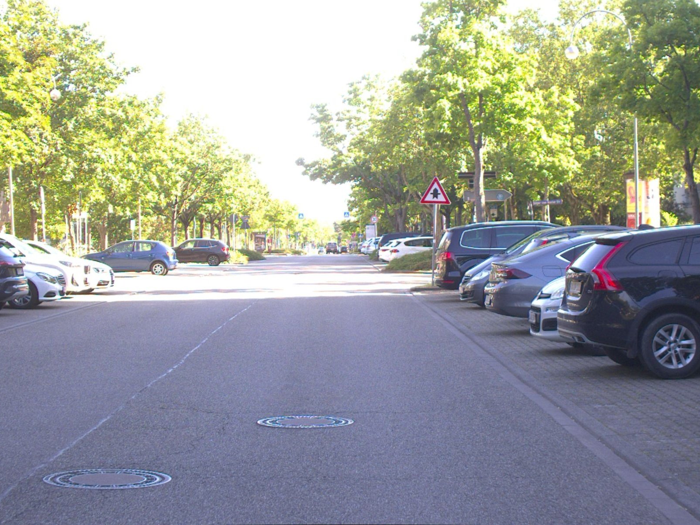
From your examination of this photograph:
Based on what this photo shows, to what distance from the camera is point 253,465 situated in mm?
9911

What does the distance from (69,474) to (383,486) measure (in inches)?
80.3

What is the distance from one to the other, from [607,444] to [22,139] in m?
35.9

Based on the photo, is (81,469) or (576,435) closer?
(81,469)

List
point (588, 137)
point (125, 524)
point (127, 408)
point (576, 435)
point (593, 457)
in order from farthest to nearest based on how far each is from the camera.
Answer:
1. point (588, 137)
2. point (127, 408)
3. point (576, 435)
4. point (593, 457)
5. point (125, 524)

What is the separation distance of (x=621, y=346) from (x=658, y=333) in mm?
437

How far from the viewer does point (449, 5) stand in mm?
42248

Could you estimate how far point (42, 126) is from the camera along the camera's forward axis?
172ft

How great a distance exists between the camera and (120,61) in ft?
197

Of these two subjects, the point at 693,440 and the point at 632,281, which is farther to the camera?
the point at 632,281

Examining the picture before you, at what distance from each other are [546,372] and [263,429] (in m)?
5.63

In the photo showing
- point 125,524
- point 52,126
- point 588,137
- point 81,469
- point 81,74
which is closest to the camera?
point 125,524

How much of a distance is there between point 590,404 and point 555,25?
67536 millimetres

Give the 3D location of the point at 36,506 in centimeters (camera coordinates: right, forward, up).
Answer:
(-177, 844, -137)

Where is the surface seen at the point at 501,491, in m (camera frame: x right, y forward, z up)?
(0.91, 9.06, -1.37)

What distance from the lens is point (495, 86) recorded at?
136ft

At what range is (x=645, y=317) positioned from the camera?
48.6 feet

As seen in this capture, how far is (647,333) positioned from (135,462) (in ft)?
21.3

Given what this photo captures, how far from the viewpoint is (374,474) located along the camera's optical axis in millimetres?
9623

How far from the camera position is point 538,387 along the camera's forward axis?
1535cm

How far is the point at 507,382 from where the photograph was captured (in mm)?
15828

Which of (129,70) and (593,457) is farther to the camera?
(129,70)

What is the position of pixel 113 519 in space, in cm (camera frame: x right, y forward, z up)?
(-129, 816, -139)
